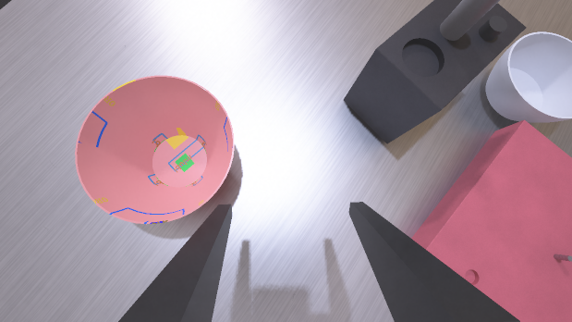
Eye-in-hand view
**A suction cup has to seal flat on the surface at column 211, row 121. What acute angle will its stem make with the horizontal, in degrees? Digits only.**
33

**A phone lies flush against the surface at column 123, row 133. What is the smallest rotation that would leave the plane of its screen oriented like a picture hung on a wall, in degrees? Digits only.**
34

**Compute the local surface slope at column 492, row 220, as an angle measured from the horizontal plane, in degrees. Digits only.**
0

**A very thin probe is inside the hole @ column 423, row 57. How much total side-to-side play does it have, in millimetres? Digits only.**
31

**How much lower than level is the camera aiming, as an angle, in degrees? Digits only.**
75

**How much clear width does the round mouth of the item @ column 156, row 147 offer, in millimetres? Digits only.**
110

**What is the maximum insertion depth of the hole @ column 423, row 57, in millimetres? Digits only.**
6

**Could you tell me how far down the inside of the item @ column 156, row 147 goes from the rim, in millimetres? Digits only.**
47

